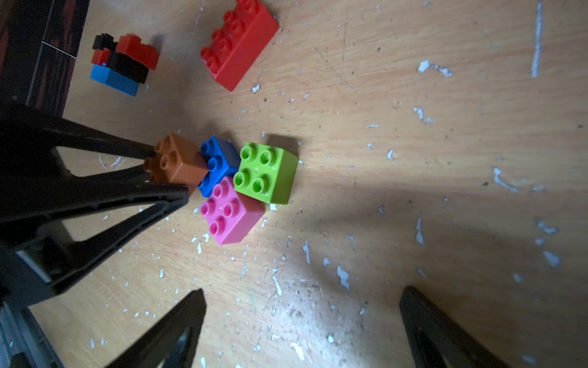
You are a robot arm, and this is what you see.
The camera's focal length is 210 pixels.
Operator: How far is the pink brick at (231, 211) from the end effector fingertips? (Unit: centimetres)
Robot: 6.6 centimetres
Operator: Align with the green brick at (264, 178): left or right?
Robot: Left
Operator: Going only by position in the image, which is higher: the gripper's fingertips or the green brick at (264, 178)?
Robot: The green brick at (264, 178)
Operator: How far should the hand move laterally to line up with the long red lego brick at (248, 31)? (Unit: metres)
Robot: Left 0.038 metres
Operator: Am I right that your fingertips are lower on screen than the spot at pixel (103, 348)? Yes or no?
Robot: No
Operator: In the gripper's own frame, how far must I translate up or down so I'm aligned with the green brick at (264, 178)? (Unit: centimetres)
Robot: Up 3.5 centimetres
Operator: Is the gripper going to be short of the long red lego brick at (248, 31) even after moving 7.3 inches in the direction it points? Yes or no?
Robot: No
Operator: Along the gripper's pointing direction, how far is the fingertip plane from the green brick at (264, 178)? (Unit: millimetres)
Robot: 49 millimetres
